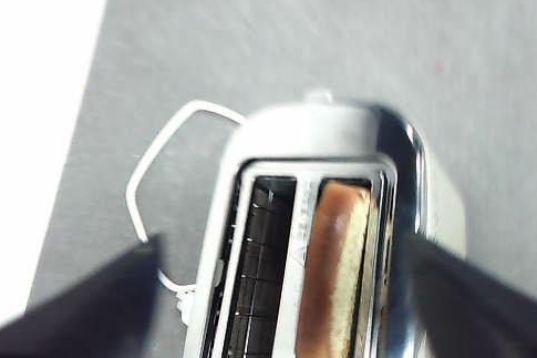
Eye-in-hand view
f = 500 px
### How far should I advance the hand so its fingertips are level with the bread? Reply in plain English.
The forward offset of the bread from the gripper's fingertips along the tool axis is 119 mm.

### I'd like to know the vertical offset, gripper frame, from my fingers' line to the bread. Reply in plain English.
In the gripper's frame, the bread sits relative to its pointing line, up or down, at 84 mm down.

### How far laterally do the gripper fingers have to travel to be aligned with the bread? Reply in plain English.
The lateral offset of the bread from the gripper fingertips is 27 mm right.

